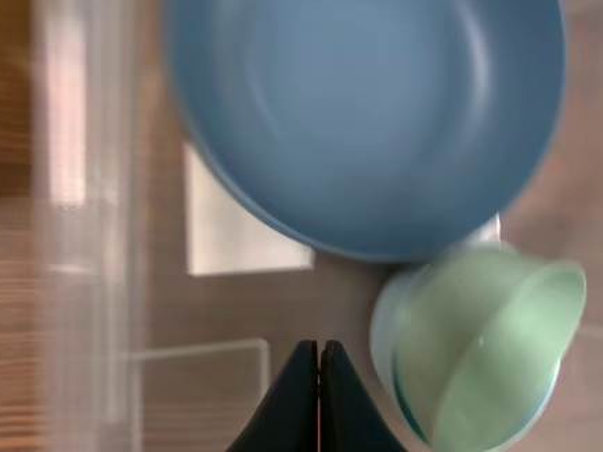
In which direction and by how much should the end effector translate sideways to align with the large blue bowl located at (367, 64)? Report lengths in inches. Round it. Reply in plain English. Looks like 1 inch right.
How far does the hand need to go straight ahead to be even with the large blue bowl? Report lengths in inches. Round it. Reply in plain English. 8 inches in the pointing direction.
